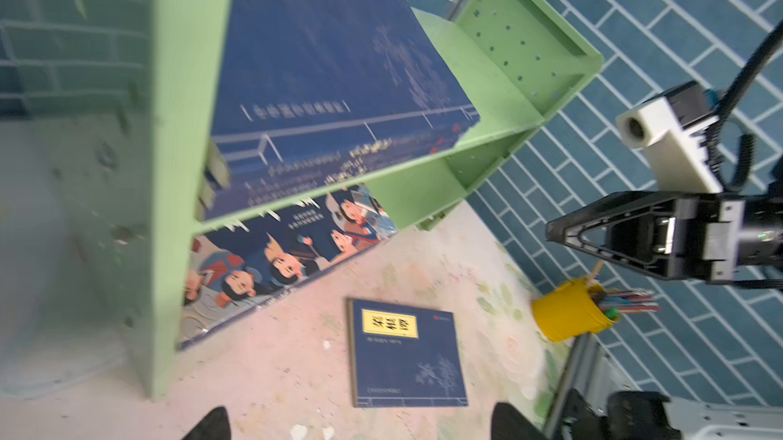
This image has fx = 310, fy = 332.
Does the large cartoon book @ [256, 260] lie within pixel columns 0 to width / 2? Yes
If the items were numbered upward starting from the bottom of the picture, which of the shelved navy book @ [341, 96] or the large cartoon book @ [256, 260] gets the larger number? The shelved navy book
